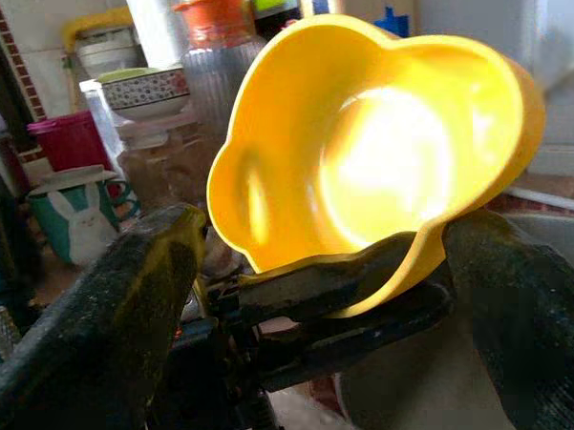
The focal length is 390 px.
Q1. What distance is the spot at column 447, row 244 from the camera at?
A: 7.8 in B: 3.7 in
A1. B

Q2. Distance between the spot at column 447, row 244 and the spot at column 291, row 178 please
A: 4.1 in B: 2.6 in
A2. A

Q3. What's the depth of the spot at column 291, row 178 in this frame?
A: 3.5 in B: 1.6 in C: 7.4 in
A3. C

